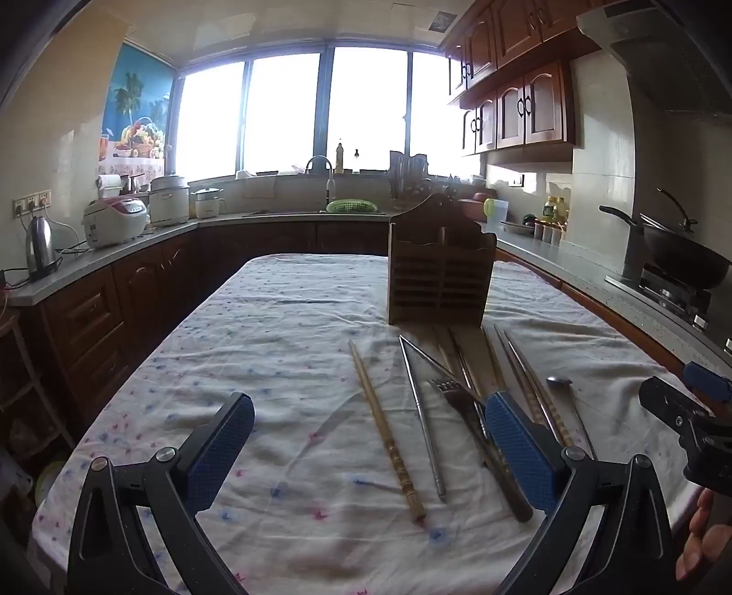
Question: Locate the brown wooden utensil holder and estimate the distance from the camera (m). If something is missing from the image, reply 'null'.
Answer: (440, 273), 0.371 m

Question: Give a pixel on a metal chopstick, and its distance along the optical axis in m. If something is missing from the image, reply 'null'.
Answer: (423, 421), 0.228 m

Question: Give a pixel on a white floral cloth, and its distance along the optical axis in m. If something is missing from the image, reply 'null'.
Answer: (284, 348), 0.325 m

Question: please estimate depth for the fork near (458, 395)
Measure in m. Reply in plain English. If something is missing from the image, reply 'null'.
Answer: That's 0.260 m.

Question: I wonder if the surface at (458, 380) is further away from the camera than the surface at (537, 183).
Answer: no

